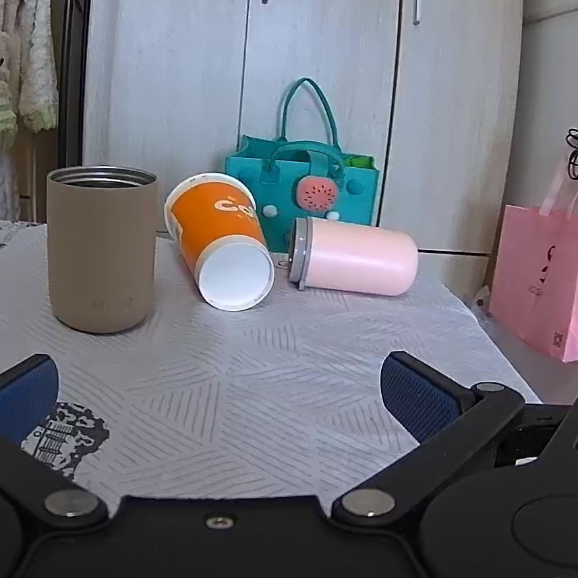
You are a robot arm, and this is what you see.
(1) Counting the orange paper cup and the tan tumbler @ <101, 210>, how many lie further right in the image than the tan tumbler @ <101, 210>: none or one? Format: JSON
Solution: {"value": "one"}
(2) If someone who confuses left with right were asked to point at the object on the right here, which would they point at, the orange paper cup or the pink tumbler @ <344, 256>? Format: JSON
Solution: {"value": "the orange paper cup"}
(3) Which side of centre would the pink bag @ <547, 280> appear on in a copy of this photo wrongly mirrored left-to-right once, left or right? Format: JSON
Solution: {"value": "left"}
